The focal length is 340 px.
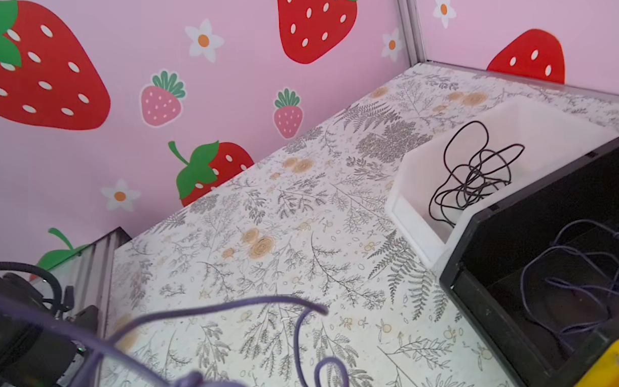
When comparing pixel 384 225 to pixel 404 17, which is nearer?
pixel 384 225

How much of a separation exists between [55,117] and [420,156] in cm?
59.8

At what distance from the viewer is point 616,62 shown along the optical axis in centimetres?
42.7

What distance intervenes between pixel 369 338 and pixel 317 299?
0.263 ft

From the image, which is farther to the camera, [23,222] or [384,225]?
[23,222]

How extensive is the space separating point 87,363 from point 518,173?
0.54 meters

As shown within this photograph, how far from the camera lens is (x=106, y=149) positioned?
0.67 metres

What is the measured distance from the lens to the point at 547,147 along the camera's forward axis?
328 millimetres

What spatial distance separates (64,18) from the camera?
58.5cm

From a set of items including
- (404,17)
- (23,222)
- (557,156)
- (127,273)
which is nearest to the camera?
(557,156)

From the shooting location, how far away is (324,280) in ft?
1.27

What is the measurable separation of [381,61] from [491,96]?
1.041 feet

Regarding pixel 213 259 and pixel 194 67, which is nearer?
pixel 213 259

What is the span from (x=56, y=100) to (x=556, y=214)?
28.40 inches

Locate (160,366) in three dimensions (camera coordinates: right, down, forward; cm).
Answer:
(-16.7, 18.5, 39.1)

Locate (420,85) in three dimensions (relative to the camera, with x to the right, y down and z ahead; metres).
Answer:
(0.219, -0.192, 0.666)

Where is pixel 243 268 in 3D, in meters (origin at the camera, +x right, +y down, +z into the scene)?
(-0.085, 0.096, 0.463)

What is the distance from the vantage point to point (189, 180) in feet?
2.41

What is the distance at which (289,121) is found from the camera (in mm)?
765

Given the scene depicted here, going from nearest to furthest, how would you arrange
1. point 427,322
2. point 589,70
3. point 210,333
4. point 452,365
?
point 452,365 < point 427,322 < point 210,333 < point 589,70

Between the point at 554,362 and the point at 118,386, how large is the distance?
1.449ft

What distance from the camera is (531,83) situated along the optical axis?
0.52 meters

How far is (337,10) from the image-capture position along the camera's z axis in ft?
2.36
